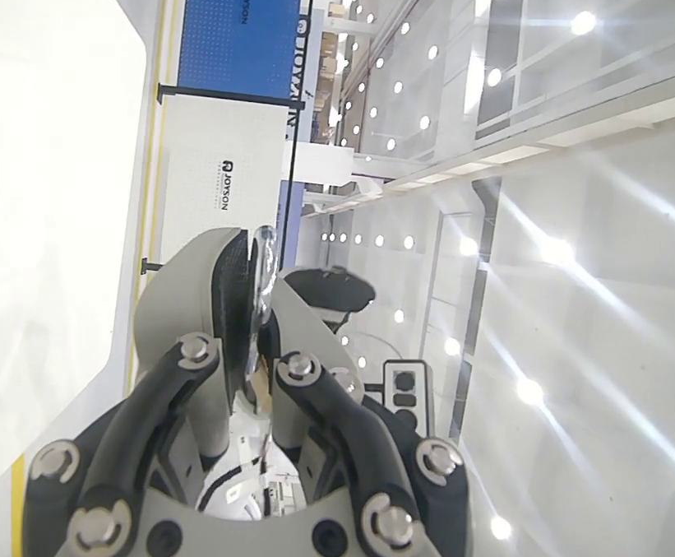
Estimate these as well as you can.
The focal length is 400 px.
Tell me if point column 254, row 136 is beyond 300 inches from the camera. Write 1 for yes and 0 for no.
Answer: 0
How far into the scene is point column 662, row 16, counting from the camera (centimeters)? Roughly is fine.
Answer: 510 centimeters
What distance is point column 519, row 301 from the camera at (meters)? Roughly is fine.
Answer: 8.44 meters
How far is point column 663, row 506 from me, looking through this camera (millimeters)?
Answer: 6476 millimeters
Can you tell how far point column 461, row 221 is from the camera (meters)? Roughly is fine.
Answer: 9.29 meters
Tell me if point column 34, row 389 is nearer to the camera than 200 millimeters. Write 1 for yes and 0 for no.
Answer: 0
